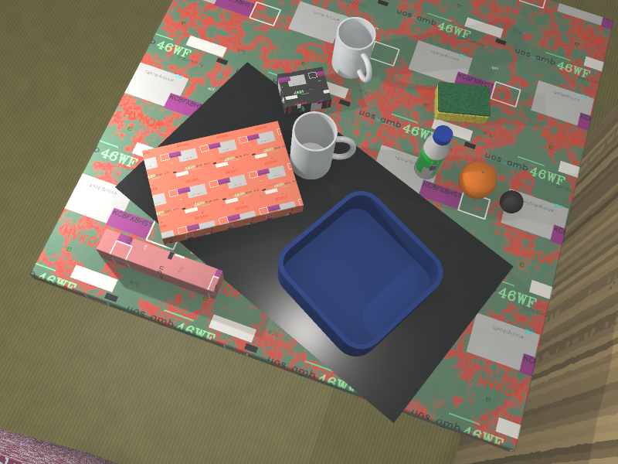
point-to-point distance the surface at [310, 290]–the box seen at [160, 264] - 25 centimeters
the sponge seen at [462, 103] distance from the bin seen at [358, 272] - 37 centimeters
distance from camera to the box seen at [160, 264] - 111 centimeters
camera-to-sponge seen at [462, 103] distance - 127 centimeters
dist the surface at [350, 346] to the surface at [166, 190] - 40 centimeters
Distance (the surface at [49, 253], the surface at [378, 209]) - 54 centimeters
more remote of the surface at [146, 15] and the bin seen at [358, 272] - the surface at [146, 15]
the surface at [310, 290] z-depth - 116 centimeters
